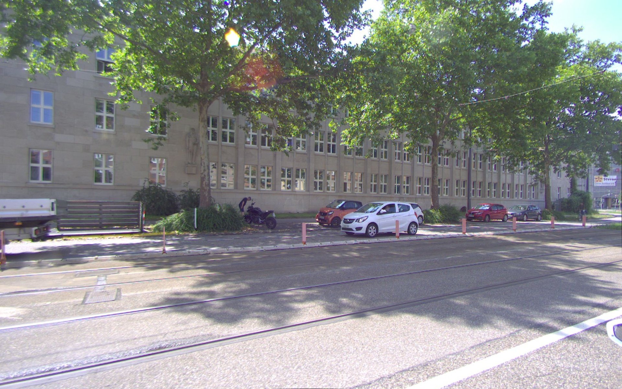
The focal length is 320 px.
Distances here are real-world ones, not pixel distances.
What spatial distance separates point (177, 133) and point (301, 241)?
1751 centimetres

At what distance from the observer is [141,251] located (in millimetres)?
9090

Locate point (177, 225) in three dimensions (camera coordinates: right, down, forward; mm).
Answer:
(-6054, 1224, 14186)

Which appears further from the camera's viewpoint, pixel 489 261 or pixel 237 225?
pixel 237 225

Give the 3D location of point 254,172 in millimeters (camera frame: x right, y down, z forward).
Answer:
(-4955, -1991, 26916)

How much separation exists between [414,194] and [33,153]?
34559mm

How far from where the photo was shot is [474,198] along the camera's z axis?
41.1 meters

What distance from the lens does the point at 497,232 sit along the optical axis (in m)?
14.6

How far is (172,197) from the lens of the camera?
21057 mm

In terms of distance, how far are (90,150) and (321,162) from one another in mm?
17857

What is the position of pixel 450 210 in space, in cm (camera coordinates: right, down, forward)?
(1017, 99, 2369)

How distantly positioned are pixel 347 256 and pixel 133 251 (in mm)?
5919

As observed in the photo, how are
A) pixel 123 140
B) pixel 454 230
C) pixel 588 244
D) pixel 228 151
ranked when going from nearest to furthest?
pixel 588 244
pixel 454 230
pixel 123 140
pixel 228 151

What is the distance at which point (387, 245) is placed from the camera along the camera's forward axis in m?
10.5

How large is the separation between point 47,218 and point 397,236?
422 inches

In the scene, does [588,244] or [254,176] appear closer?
[588,244]

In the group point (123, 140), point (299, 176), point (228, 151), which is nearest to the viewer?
point (123, 140)

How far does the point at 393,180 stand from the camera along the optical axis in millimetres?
34848

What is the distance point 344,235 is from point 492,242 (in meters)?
5.46

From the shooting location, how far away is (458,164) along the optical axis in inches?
1573

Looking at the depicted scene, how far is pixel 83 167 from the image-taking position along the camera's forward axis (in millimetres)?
20738

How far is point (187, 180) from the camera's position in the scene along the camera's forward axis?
78.4 ft

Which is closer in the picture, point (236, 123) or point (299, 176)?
point (236, 123)
